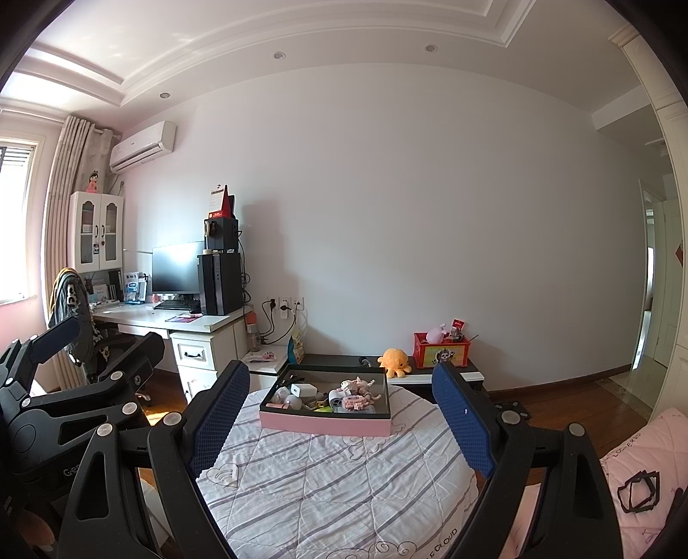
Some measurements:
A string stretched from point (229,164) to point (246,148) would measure 0.17 metres.
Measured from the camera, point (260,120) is 1.60 metres away.
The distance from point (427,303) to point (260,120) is 1.78 metres.
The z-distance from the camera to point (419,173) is 1.55 metres.
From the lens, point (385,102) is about 1.49 metres away.
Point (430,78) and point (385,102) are 0.46 metres apart.
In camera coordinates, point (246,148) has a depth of 1.64 metres.
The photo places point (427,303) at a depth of 1.65 metres.
